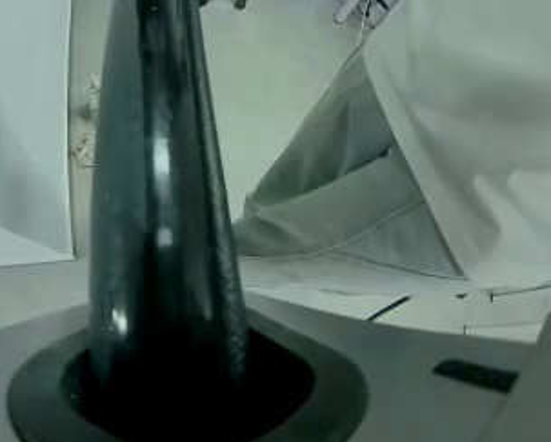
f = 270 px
Estimate the camera's range to the point at <288, 46>. (Unit: m)
1.53 m

How far away from the viewer does the point at <233, 42> sit? (Unit: m)
1.32 m

is the point at <291, 39> nearer to camera compared to the point at <251, 93>
True or false?
False

Given the point at <62, 137> and the point at <324, 8>, return the one farther from the camera.
The point at <324, 8>

Where along the depth axis is the point at <320, 37>, counting from the camera? (Unit: m)
1.71 m

how far the point at <324, 8> from the point at <320, 37>
(Unit: m)
0.44 m

